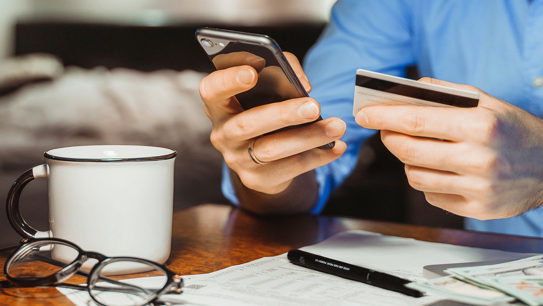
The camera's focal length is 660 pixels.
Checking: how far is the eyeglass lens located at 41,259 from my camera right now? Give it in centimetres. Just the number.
48.7
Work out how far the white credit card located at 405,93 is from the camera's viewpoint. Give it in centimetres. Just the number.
45.4
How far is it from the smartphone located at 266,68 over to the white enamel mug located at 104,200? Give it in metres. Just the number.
0.147
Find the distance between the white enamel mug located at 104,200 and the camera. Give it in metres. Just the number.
0.451
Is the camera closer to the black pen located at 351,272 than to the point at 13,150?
Yes
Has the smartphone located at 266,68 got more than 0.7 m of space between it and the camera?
No
